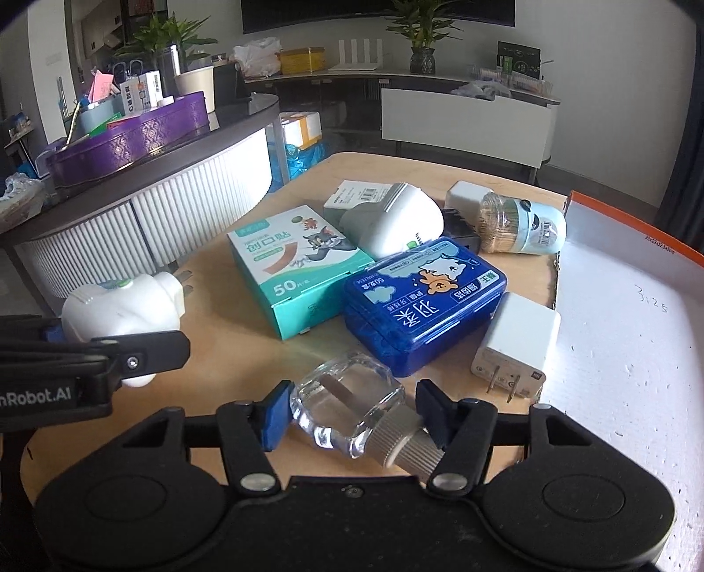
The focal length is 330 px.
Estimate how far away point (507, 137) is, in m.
0.864
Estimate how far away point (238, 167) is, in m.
0.564
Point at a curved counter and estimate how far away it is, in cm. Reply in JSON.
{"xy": [145, 194], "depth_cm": 41.9}
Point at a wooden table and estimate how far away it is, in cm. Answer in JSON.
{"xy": [229, 304], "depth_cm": 21.5}
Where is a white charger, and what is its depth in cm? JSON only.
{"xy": [517, 352], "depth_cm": 14.0}
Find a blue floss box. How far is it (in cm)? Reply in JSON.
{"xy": [423, 304], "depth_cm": 15.9}
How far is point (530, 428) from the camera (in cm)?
7.4
